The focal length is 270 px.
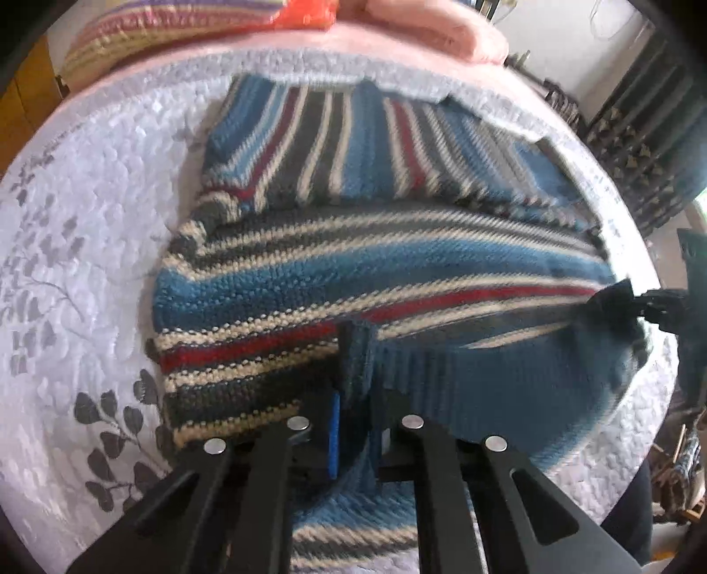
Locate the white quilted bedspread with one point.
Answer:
(89, 264)

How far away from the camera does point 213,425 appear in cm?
10.9

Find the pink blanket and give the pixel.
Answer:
[420, 26]

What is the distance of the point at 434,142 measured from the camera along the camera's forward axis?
8.36 inches

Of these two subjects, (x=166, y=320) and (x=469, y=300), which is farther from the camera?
(x=469, y=300)

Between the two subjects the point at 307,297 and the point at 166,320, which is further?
the point at 307,297

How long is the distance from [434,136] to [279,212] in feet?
0.560

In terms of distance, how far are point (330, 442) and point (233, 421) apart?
0.225 ft

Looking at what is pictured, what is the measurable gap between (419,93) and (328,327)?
14.82 inches

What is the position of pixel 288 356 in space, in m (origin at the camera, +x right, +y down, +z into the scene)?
(-0.033, 0.029, 0.134)

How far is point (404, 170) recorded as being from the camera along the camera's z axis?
183 mm

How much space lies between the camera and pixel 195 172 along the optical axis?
0.580 ft

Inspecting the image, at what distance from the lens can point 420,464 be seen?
0.203ft

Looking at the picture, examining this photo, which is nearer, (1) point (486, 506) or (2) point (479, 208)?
(1) point (486, 506)

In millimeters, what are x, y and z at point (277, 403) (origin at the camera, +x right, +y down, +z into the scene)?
(-38, 51, 124)

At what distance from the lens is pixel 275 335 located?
0.448 feet

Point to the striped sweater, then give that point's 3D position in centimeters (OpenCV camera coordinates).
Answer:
(376, 274), at (1.4, -1.6, 16.3)

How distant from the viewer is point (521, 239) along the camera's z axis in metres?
0.218

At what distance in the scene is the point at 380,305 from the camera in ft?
0.512

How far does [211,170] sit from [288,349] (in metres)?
0.120
